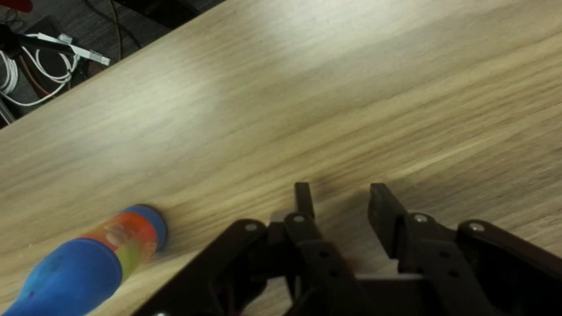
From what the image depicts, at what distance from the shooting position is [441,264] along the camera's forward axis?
0.093m

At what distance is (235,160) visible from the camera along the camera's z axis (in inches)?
7.52

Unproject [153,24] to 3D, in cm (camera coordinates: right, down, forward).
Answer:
(-49.2, -51.7, 123.0)

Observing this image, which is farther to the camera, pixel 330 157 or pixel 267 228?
pixel 330 157

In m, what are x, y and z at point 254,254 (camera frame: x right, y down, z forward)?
(-0.010, 0.033, 0.112)

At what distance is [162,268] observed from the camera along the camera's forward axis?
209 millimetres

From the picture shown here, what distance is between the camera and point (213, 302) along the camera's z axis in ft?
0.284

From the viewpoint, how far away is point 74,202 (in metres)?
0.206

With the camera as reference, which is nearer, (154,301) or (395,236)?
(154,301)

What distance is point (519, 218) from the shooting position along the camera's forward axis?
18.3 cm

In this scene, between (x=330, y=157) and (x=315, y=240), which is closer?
(x=315, y=240)

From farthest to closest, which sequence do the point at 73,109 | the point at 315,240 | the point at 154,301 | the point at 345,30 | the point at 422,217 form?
the point at 73,109, the point at 345,30, the point at 422,217, the point at 315,240, the point at 154,301

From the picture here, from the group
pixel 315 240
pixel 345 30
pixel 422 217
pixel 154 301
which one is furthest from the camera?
pixel 345 30

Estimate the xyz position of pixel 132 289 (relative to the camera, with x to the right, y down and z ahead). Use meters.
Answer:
(-0.100, 0.086, 0.214)

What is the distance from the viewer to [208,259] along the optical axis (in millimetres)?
101

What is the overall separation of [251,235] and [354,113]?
0.099m

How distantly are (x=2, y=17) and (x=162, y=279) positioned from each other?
1606 millimetres

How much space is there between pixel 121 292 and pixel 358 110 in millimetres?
194

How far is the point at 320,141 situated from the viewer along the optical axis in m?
0.185

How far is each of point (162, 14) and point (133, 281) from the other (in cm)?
82.4

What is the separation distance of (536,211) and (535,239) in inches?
0.67

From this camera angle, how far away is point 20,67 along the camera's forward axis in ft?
4.300

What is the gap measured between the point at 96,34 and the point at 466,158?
144.8 cm
